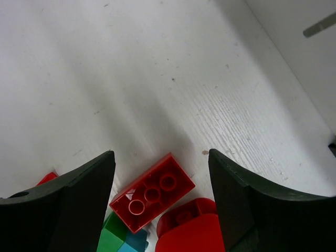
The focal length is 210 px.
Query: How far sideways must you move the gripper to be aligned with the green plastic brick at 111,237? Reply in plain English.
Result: Measured sideways from the fingers, the position of the green plastic brick at 111,237 is 3.9 centimeters left.
